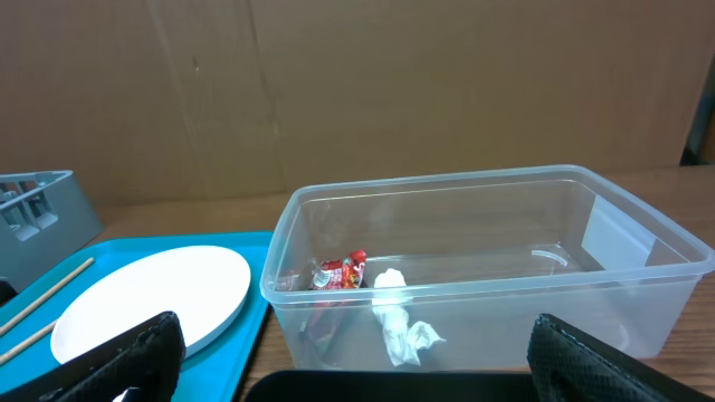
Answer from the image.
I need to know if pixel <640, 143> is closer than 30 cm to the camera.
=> Nope.
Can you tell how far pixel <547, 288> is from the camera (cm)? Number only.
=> 24.3
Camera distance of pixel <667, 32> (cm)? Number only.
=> 52.5
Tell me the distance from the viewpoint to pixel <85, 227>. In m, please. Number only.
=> 0.548
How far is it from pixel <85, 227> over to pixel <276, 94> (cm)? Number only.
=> 35.6
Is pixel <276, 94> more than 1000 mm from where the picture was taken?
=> Nope.
